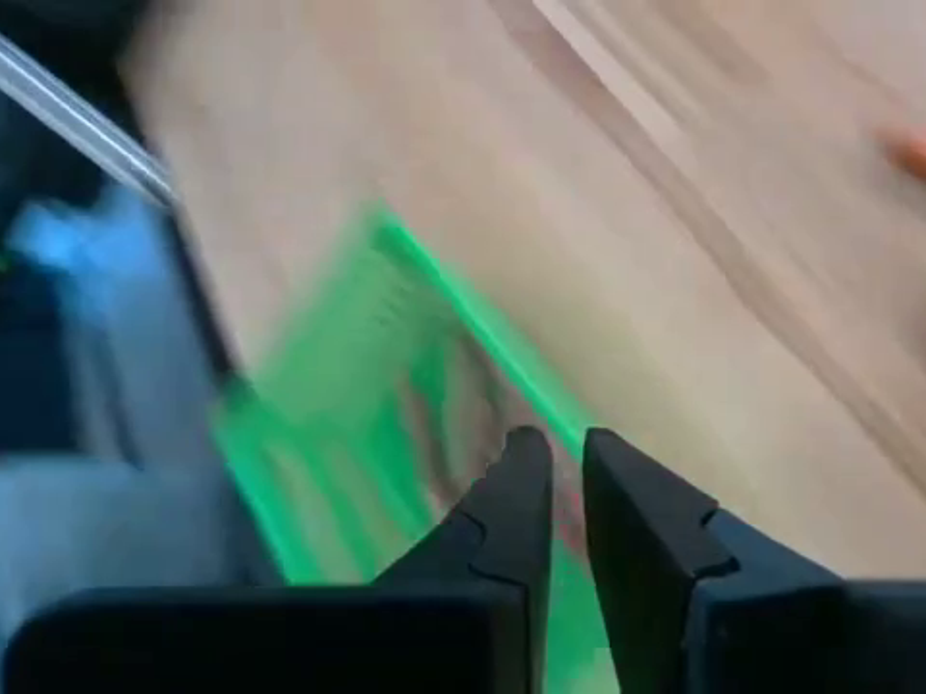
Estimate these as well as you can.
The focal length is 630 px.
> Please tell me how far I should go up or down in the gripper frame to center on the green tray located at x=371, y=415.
6.2 centimetres down
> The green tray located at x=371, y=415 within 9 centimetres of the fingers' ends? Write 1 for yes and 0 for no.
0
